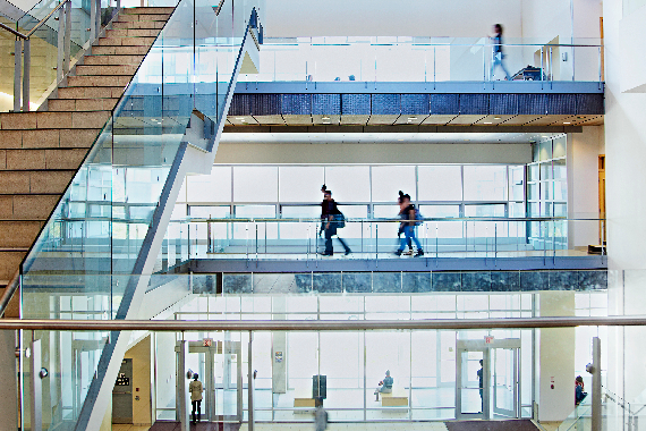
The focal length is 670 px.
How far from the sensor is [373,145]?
786 inches

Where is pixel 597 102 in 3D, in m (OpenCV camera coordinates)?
(5.89, -2.42, 14.20)

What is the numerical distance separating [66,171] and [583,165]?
1419 cm

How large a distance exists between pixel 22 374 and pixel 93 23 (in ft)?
24.3

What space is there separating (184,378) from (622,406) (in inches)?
58.8

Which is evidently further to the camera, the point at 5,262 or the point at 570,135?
the point at 570,135

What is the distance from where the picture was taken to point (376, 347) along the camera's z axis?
2397 millimetres

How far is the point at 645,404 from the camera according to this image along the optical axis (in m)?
2.31

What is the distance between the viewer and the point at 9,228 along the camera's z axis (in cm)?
436

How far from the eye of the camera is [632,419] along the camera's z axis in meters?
2.31

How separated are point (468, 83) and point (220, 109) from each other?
735cm

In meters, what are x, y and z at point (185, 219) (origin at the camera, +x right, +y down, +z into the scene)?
(-2.59, 0.07, 12.77)

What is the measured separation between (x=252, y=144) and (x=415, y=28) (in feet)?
20.4

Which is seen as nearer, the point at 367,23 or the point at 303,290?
the point at 303,290

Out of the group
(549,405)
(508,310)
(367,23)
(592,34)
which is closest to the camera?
(549,405)

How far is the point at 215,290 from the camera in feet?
43.7

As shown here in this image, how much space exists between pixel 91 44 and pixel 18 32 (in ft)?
6.31

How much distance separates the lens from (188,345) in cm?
235

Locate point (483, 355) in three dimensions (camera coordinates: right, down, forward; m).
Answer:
(0.59, 0.51, 2.46)

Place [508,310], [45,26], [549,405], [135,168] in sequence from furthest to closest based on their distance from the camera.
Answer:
1. [45,26]
2. [135,168]
3. [508,310]
4. [549,405]

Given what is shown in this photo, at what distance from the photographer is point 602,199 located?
639 inches

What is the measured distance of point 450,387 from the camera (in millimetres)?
2411
